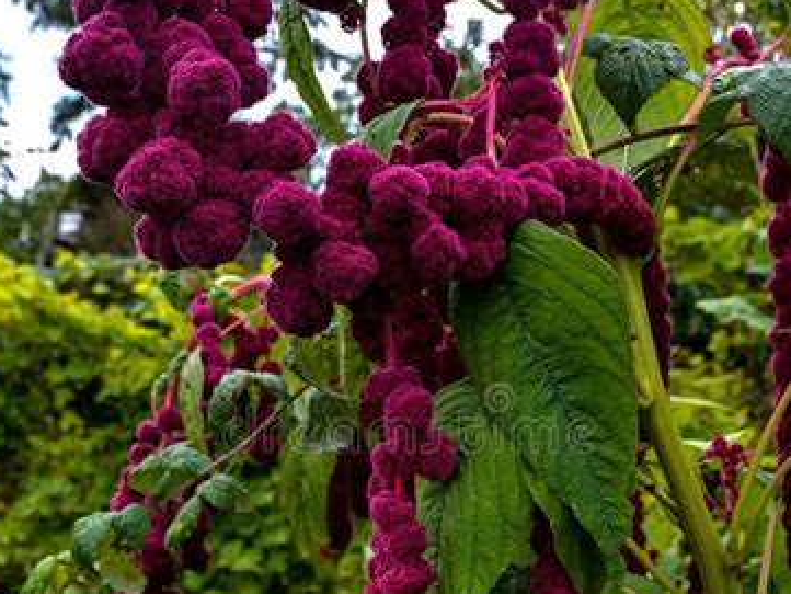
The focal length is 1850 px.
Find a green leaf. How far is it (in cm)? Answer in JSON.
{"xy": [557, 373], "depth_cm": 65.0}
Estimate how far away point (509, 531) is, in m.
0.642
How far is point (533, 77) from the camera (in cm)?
69.7
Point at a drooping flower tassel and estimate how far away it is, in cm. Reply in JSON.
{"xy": [787, 367], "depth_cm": 83.9}
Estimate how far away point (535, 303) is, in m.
0.648
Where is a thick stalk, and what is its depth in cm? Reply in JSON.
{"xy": [634, 286], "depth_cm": 75.6}
